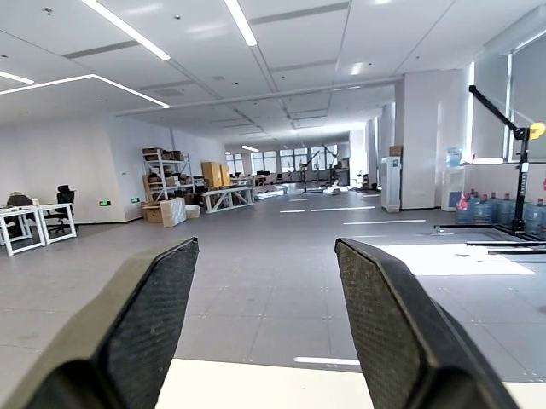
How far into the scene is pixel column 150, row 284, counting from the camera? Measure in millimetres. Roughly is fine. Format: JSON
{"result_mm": 65}
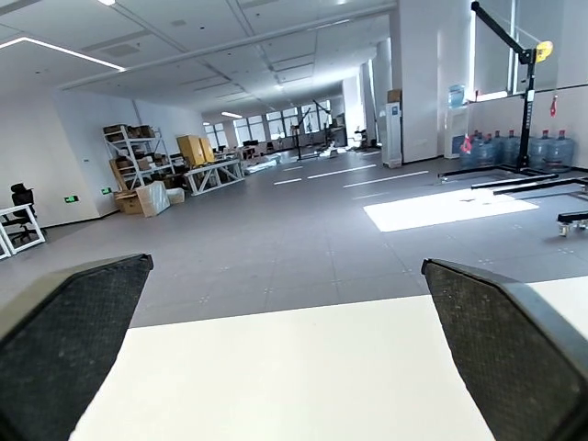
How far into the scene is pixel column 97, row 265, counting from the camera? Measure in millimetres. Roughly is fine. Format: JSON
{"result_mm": 73}
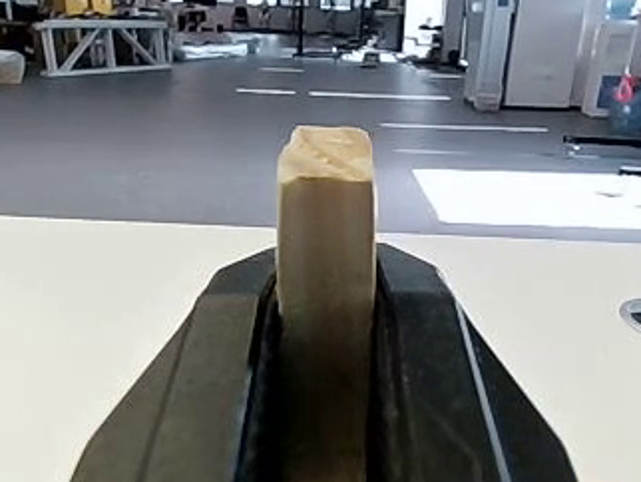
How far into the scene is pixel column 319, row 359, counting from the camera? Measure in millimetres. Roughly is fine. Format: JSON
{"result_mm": 75}
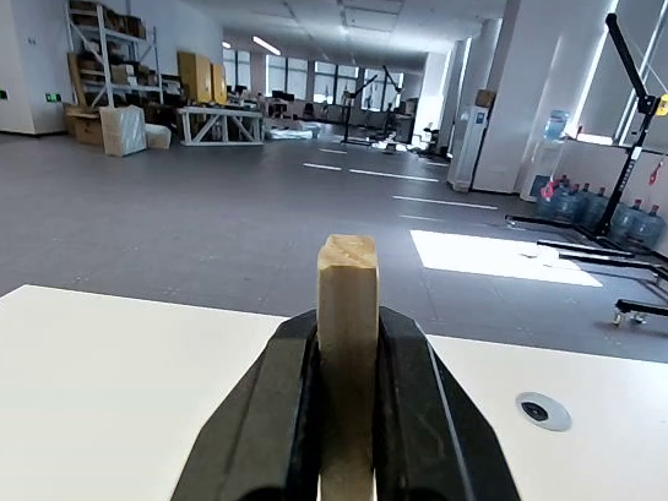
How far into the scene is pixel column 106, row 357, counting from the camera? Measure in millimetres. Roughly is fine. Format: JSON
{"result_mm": 424}
